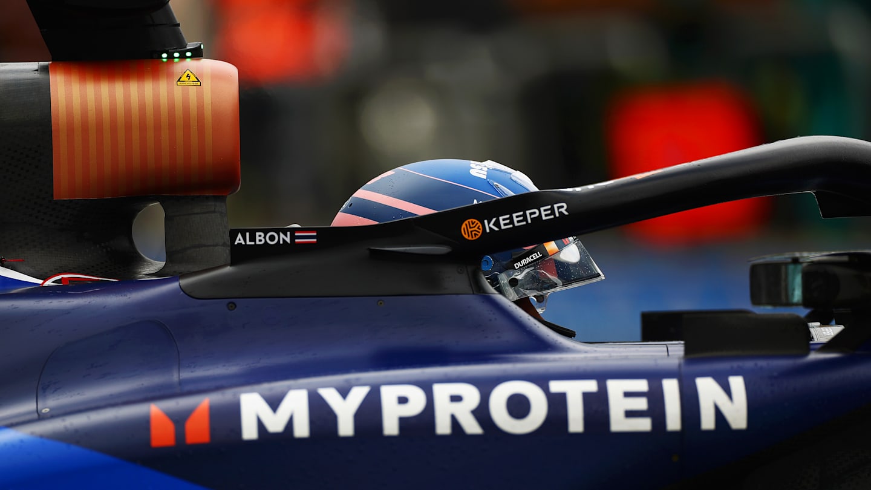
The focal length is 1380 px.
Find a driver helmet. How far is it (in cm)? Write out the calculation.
Position in the image: (473, 190)
Endpoints: (376, 177), (599, 279)
Span in the image = √((599 − 376)² + (279 − 177)²) = 245 px
True span ≈ 31.5 cm
Depth = focal length × true span / span in the image = 1380 × 31.5 / 245 = 177.4 cm
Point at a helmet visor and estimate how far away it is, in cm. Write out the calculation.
Position in the image: (541, 268)
Endpoints: (485, 276), (595, 262)
Span in the image = √((595 − 485)² + (276 − 262)²) = 111 px
True span ≈ 14.3 cm
Depth = focal length × true span / span in the image = 1380 × 14.3 / 111 = 177.8 cm
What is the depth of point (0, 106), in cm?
138.1
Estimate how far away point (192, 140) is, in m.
1.38
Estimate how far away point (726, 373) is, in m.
1.25
